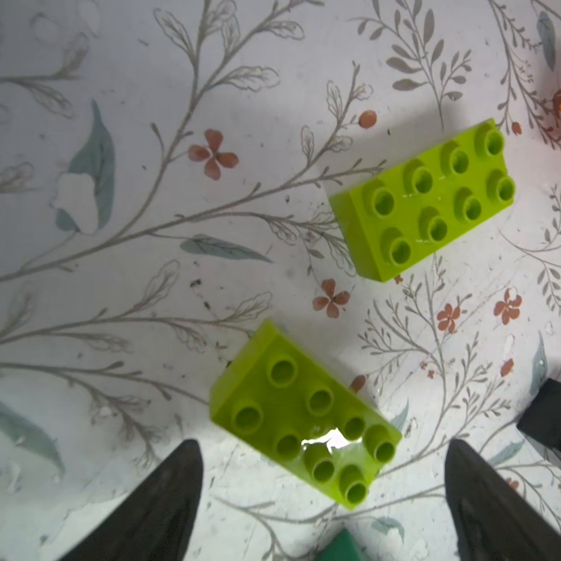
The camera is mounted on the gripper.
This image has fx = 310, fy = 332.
Measured from the fingertips in the gripper frame, the lime green brick seen at (279, 404) lies 0.015 meters to the left, 0.012 meters up and 0.007 meters forward.
